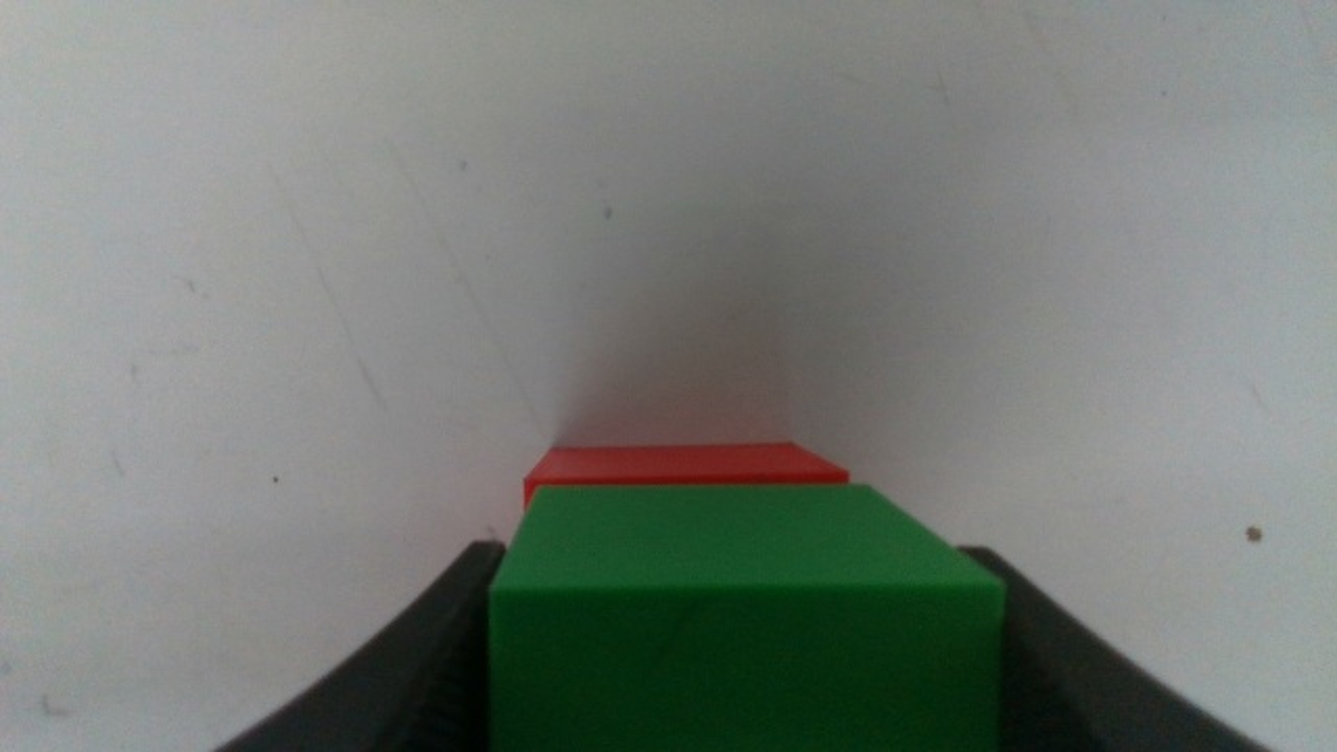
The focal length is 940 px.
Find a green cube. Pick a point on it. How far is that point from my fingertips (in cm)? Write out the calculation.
Where the fingertips would meet: pixel (713, 635), depth ≈ 11.9 cm
Green cube: pixel (725, 617), depth ≈ 10.5 cm
Forward = object depth - fingertip depth = 10.5 - 11.9 = -1.4 cm
Right of the fingertips ≈ 0.1 cm
Down from the fingertips ≈ -0.6 cm
Total distance = √(forward² + right² + down²) = √((-1.4)² + 0.1² + (-0.6)²) = 1.5 cm
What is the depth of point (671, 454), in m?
0.179
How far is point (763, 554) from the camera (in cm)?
11.8
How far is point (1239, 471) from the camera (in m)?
0.195
